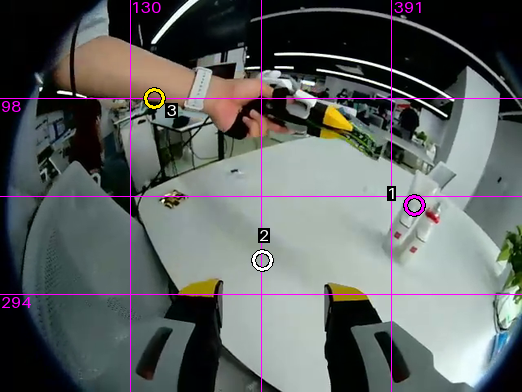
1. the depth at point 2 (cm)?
Roughly 28.5 cm
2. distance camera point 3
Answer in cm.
Roughly 15.4 cm
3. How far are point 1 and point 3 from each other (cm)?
Roughly 47.7 cm
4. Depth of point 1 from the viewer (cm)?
Roughly 26.2 cm
